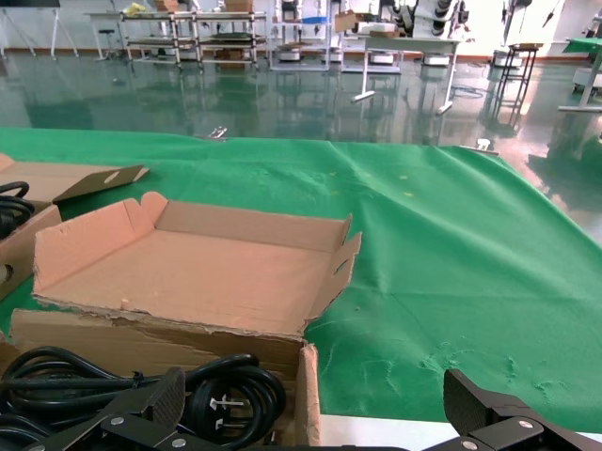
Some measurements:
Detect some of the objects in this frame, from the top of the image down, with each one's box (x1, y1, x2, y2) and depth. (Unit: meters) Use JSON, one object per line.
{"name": "metal shelf rack", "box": [268, 0, 333, 71], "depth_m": 4.426}
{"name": "open cardboard box", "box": [334, 9, 358, 33], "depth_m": 3.129}
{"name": "metal shelf rack", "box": [121, 12, 201, 70], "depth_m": 4.498}
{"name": "metal shelf rack", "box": [195, 12, 267, 70], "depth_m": 4.201}
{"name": "black stool", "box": [99, 29, 117, 60], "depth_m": 4.789}
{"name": "metal shelf rack", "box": [340, 32, 404, 74], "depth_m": 4.282}
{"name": "black stool", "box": [498, 43, 543, 101], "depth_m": 3.687}
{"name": "open cardboard box", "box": [0, 154, 148, 301], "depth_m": 0.554}
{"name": "black power cable", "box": [0, 181, 35, 240], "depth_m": 0.348}
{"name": "open cardboard box", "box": [6, 193, 361, 445], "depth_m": 0.331}
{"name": "black power cable", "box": [0, 347, 286, 449], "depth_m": 0.247}

